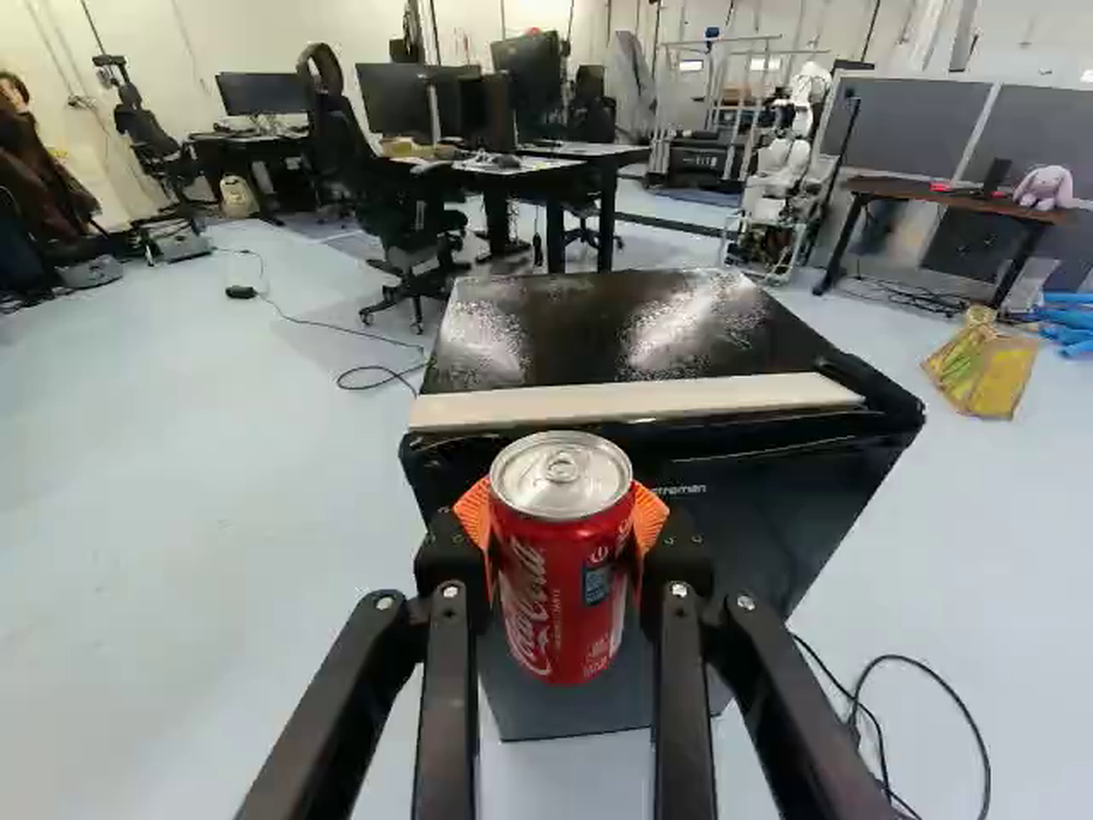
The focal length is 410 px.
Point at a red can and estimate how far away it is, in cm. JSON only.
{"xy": [559, 486], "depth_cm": 15.6}
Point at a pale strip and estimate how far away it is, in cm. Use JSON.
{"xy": [559, 405], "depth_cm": 38.6}
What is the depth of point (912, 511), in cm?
129.2
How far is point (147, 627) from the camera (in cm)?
99.5
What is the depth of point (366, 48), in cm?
457.7
